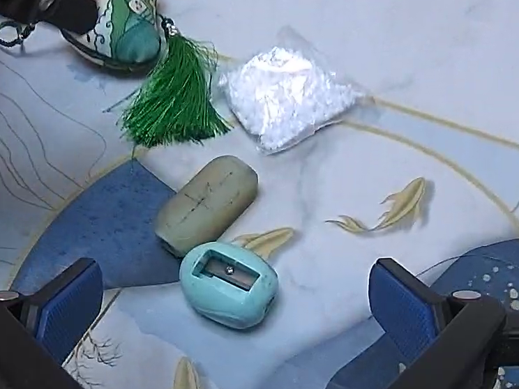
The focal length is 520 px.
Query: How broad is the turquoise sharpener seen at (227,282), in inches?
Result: 1.5
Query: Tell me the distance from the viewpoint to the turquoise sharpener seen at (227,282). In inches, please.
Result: 7.5
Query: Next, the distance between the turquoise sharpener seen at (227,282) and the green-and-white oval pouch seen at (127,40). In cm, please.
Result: 15.0
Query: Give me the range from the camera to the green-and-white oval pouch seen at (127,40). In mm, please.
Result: 279
